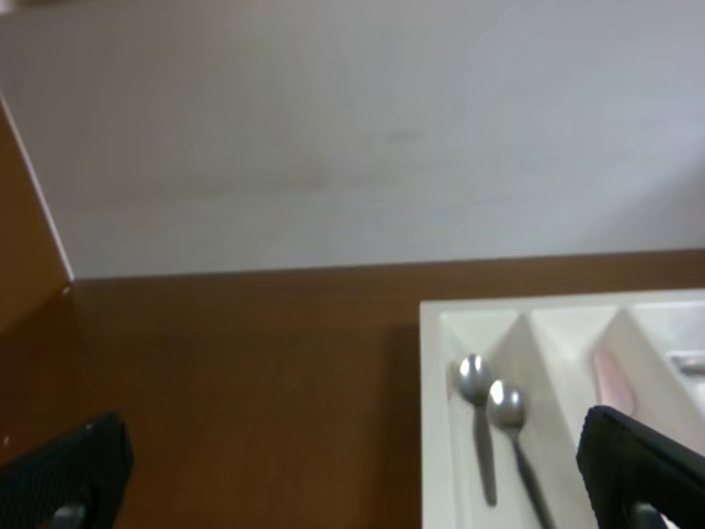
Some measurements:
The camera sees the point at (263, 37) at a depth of 55.0 centimeters.
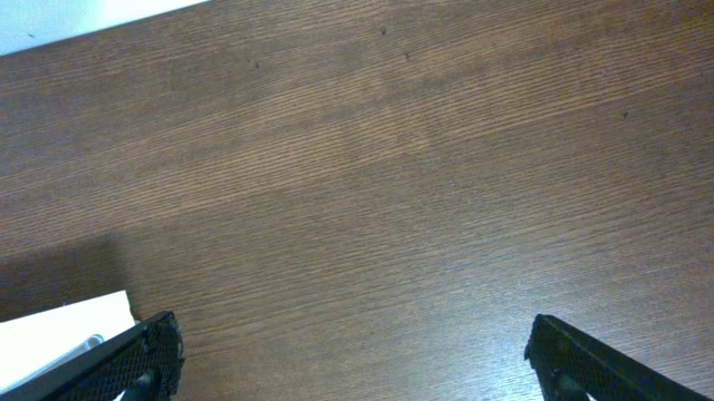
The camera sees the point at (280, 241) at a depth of 26.5 centimeters.
